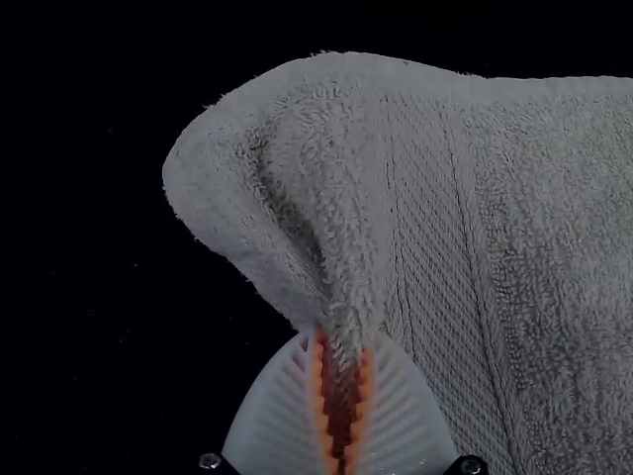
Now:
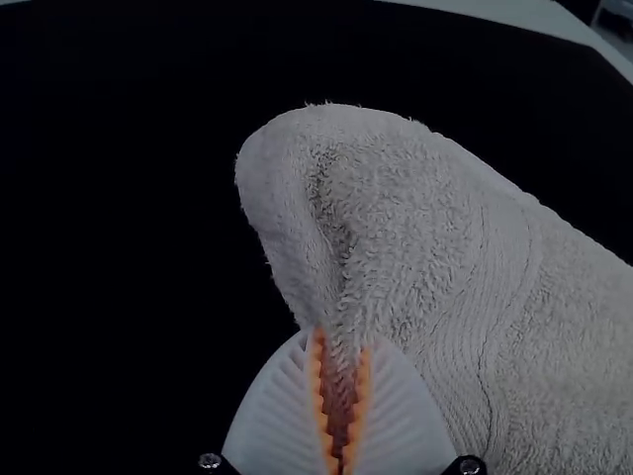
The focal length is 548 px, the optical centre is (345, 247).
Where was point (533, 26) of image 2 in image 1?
out of view
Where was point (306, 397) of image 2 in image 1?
moved
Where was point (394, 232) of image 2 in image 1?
moved
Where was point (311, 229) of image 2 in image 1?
moved
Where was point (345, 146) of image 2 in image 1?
moved
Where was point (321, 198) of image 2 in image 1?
moved
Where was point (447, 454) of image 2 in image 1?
on the gripper
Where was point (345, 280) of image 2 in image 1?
moved
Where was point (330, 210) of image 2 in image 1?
moved
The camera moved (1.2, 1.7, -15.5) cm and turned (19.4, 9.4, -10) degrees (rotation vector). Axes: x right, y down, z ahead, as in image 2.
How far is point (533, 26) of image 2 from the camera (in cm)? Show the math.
Match in image 1: out of view, so can't triangulate
Depth by eye ≈ 80.0 cm
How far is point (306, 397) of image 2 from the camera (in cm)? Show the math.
Match in image 1: it moved, so can't triangulate
Depth by eye ≈ 11.0 cm
